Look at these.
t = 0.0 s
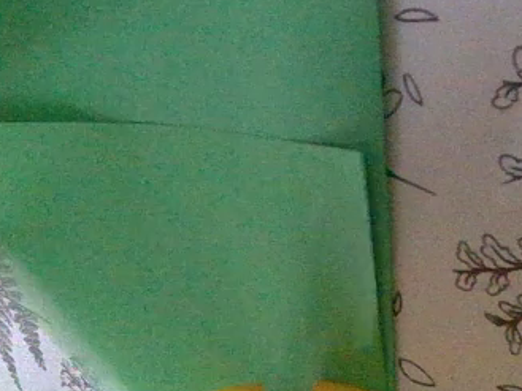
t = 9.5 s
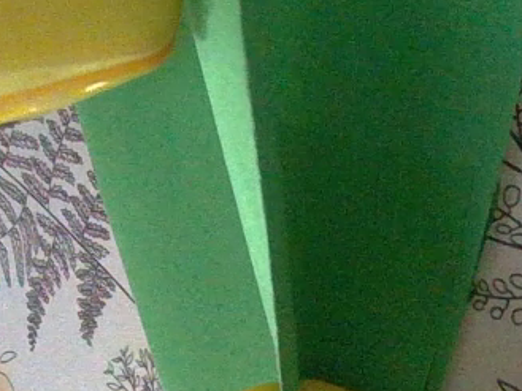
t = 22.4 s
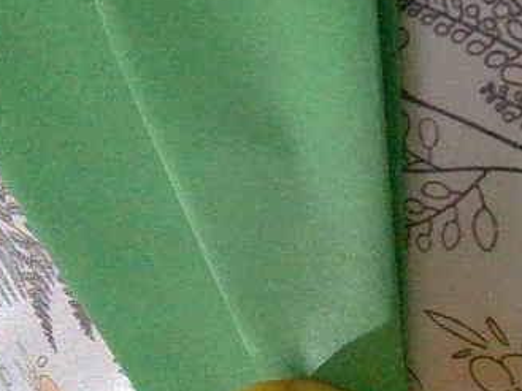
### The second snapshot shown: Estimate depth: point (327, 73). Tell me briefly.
The depth is 0.091 m.

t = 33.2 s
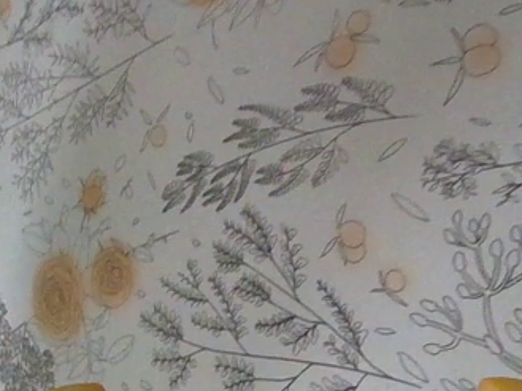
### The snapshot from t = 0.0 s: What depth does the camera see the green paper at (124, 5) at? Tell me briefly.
That's 0.093 m.

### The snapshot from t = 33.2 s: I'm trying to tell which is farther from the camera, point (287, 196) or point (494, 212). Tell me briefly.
My answer is point (287, 196).

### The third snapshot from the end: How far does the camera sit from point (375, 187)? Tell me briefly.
Roughly 0.088 m.

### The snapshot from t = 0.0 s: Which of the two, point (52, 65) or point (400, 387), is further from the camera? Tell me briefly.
It's point (52, 65).

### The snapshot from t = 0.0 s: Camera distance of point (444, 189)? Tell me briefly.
Roughly 0.070 m.

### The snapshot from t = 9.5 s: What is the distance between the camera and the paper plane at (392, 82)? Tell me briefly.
Approximately 0.086 m.

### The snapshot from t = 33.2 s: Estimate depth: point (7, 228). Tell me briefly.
0.326 m.

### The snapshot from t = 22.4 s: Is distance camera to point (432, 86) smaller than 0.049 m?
No.

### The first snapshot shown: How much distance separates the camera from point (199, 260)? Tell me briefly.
Estimated at 0.098 m.

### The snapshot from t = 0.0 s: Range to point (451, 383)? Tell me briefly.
Approximately 0.077 m.

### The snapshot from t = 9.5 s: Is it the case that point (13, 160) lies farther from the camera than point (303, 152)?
Yes.

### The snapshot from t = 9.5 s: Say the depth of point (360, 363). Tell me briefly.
Point (360, 363) sits about 0.090 m away.

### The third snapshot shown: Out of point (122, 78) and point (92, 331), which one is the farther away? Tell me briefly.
It's point (92, 331).

